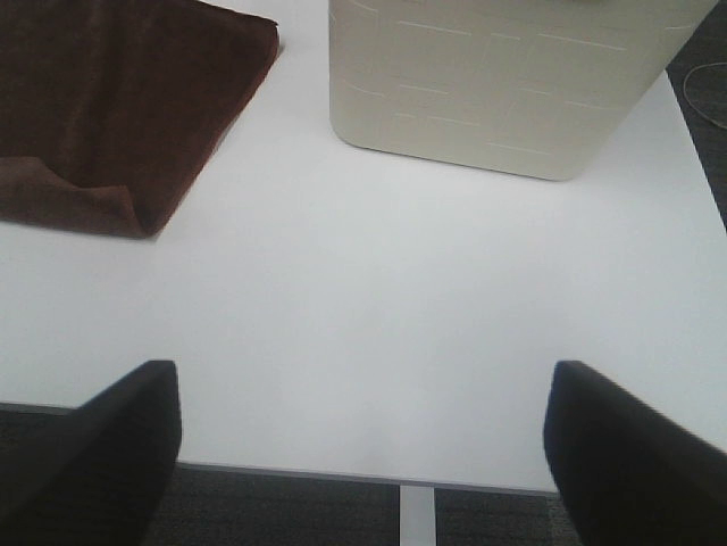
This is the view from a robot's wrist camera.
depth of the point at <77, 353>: 35.7 cm
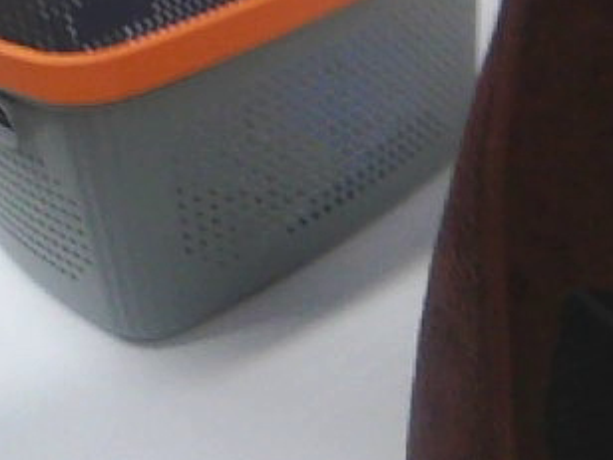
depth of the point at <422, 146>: 52.0 cm
